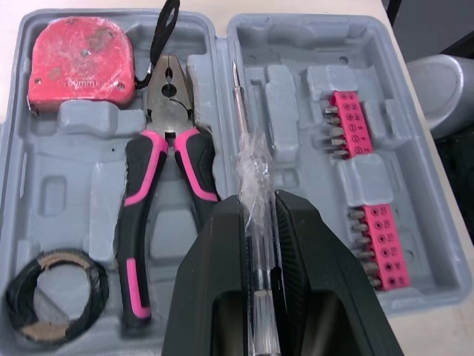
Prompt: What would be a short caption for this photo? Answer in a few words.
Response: Gripper over an open tool case

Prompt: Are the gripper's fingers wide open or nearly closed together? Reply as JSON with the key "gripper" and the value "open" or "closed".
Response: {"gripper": "closed"}

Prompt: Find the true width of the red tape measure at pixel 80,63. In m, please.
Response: 0.058 metres

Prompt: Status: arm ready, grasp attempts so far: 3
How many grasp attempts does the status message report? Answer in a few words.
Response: 3 attempts

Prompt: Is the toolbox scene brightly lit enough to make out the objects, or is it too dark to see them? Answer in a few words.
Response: Bright enough to see

